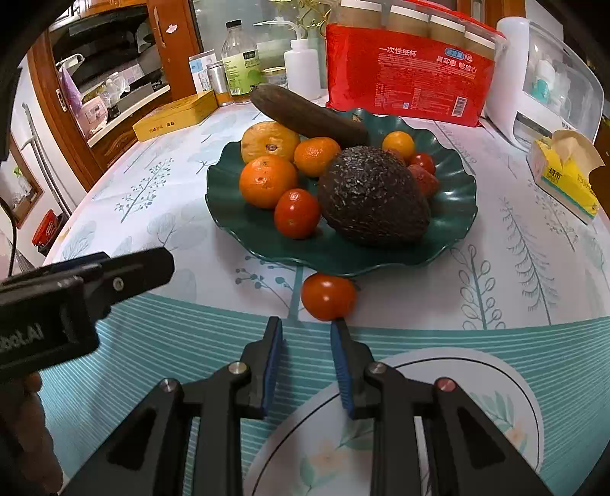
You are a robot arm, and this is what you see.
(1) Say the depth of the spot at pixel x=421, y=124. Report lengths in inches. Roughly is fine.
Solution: approximately 11 inches
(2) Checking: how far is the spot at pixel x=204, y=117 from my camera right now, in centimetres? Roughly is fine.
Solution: approximately 37 centimetres
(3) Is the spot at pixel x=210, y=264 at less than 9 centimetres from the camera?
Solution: no
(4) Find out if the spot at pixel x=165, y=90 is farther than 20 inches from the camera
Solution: yes
